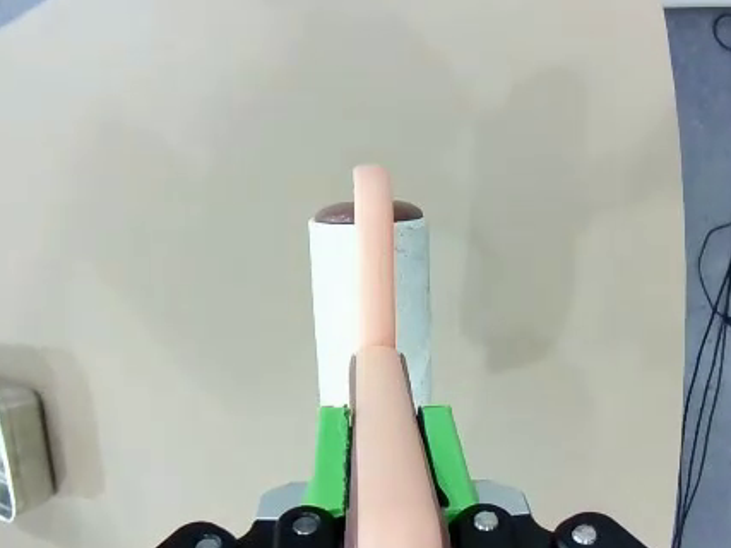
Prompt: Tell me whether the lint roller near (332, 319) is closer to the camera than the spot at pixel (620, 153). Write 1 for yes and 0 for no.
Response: 1

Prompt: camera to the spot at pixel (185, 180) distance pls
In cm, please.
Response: 41.5

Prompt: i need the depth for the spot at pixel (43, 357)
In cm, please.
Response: 50.5

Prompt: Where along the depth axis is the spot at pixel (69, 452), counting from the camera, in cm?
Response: 49.6

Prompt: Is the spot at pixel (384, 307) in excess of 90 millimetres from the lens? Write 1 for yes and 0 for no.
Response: 1

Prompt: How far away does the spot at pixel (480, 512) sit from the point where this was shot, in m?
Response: 0.109

